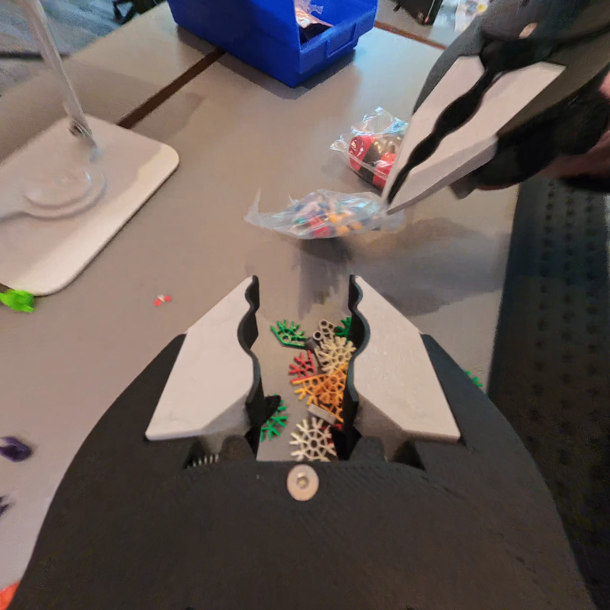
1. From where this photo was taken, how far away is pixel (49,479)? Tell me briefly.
Pixel (49,479) lies at roughly 18.8 cm from the camera.
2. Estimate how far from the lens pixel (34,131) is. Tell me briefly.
Seen from the camera, pixel (34,131) lies at a depth of 32.0 cm.
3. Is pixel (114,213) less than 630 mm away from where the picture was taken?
yes
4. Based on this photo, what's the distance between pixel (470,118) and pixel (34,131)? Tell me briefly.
distance from pixel (470,118) to pixel (34,131) is roughly 47.9 cm
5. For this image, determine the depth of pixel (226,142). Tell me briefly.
In camera coordinates, pixel (226,142) has a depth of 34.0 cm.
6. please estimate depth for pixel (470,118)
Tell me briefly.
From the viewpoint of this photo, pixel (470,118) is 14.8 cm away.
